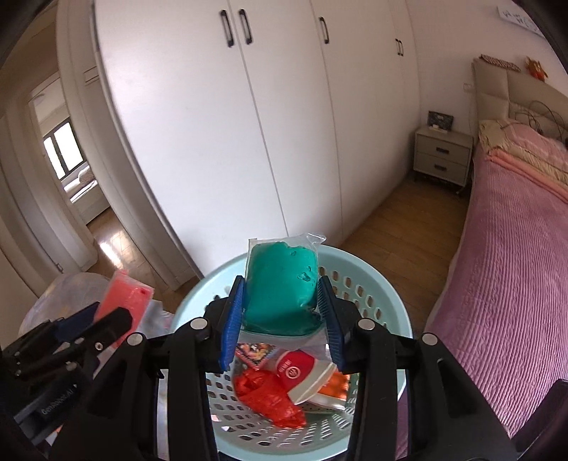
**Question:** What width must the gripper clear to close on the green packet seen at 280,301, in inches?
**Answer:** 1.4 in

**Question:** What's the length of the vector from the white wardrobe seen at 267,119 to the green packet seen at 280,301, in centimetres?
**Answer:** 62.2 cm

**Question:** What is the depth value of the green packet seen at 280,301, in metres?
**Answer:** 0.103 m

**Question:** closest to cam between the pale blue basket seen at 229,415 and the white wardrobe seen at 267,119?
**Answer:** The pale blue basket

